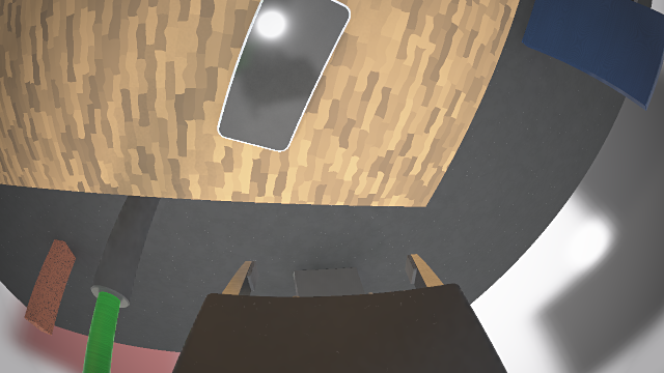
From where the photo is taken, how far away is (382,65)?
222mm

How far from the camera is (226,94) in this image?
0.657ft

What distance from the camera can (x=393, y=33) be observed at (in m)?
0.203

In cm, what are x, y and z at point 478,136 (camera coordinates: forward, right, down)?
(151.9, 100.5, -34.4)

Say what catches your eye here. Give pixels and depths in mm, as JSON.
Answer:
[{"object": "phone", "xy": [280, 69], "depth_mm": 198}]

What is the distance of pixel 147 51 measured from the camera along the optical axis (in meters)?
0.158

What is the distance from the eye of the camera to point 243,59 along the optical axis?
18.4 centimetres

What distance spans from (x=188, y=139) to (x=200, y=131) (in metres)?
0.017

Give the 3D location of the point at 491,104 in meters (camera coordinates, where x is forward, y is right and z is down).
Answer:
(1.368, 1.033, -0.535)

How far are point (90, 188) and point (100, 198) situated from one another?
147.7 cm

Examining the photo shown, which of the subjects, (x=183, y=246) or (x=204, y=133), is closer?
(x=204, y=133)

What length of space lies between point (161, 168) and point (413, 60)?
287mm

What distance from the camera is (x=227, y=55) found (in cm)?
18.4

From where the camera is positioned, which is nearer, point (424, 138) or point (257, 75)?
point (257, 75)

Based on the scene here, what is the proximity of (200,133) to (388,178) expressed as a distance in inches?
8.91

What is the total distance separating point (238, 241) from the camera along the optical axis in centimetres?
163.1

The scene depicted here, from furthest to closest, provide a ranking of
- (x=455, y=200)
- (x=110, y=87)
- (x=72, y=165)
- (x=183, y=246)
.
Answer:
(x=455, y=200), (x=183, y=246), (x=72, y=165), (x=110, y=87)

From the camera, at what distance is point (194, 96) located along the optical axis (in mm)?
199
